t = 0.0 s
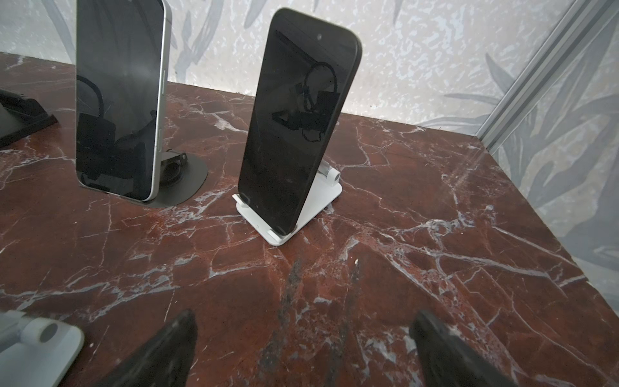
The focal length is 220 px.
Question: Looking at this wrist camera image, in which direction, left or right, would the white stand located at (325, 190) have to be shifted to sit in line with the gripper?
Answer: left

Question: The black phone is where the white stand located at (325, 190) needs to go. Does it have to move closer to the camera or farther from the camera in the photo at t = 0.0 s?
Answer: closer

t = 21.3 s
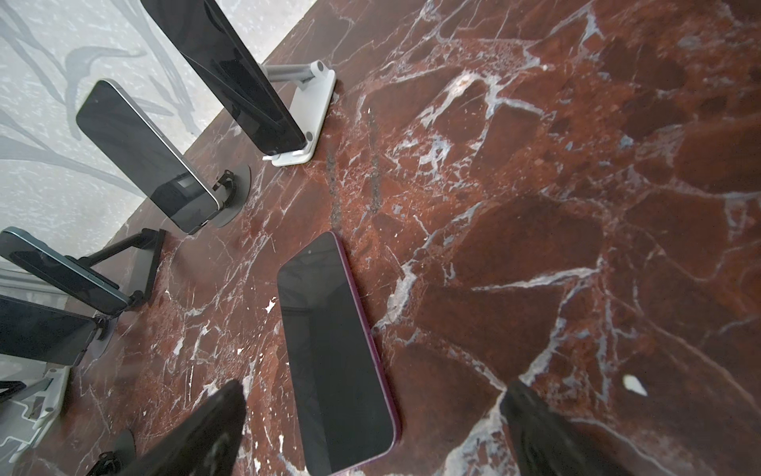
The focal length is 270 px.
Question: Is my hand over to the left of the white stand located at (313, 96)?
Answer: No.

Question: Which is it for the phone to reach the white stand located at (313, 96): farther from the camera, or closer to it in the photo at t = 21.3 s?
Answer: farther

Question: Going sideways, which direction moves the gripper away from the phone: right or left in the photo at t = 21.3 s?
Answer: right

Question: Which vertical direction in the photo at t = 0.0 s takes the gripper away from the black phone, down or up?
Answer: down

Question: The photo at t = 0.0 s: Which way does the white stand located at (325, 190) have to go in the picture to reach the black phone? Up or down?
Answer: up

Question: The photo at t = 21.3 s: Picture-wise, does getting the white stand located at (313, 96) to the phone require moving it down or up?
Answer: down

